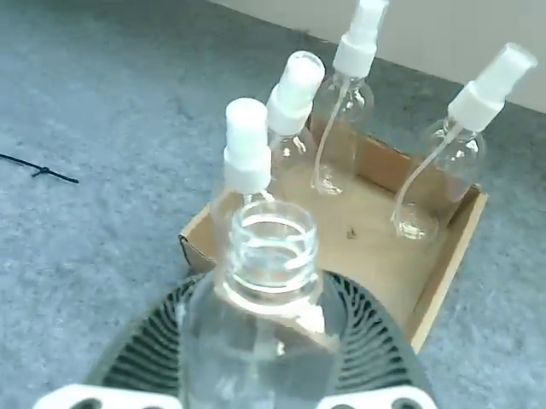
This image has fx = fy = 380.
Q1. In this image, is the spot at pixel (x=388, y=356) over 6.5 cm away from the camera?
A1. Yes.

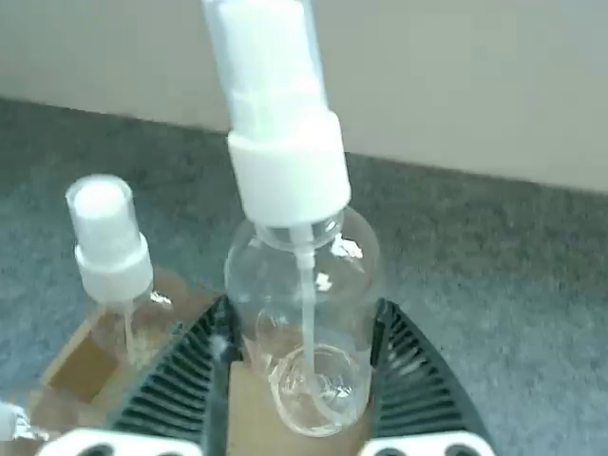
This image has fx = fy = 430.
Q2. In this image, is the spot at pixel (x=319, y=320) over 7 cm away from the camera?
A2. Yes.

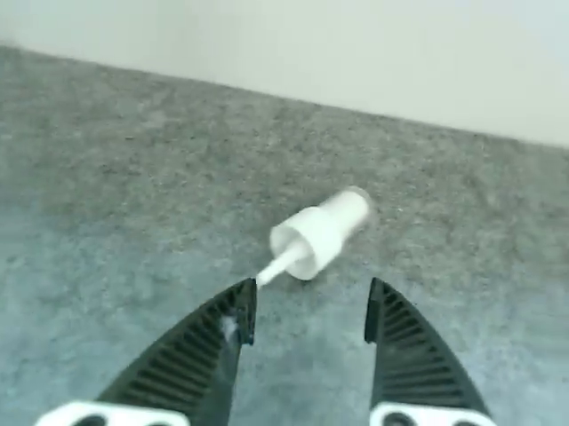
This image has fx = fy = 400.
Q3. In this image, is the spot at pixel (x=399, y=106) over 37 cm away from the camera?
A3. No.

